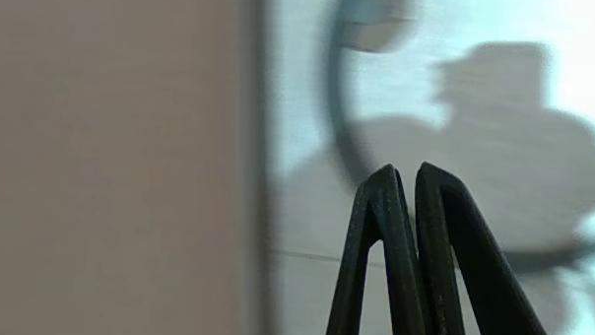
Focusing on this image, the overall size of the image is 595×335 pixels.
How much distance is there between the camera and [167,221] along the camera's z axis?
0.411 m

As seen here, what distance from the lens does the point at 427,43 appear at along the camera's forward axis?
439 millimetres

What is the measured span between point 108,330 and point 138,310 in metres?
0.025

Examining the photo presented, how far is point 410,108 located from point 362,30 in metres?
0.067

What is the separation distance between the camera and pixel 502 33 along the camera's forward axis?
410mm

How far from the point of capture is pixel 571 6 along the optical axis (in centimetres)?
38.6

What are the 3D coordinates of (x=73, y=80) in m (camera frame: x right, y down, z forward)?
(-0.113, -0.043, 0.340)

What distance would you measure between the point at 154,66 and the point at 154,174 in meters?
0.064

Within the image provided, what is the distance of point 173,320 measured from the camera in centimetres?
42.1

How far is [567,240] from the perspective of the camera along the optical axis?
39.4 cm

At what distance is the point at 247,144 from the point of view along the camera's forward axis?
1.604 feet

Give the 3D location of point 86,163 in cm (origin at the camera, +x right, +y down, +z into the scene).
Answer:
(-11.1, -0.2, 34.9)

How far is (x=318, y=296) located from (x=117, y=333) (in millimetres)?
176

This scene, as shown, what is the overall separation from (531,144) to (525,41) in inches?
2.54

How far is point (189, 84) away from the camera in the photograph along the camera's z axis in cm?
42.7

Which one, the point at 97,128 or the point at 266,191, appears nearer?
the point at 97,128

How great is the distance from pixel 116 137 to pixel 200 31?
104 millimetres

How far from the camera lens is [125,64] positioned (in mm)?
374

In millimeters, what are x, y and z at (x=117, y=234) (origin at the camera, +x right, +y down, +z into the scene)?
(-102, 38, 372)

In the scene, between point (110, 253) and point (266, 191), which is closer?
point (110, 253)
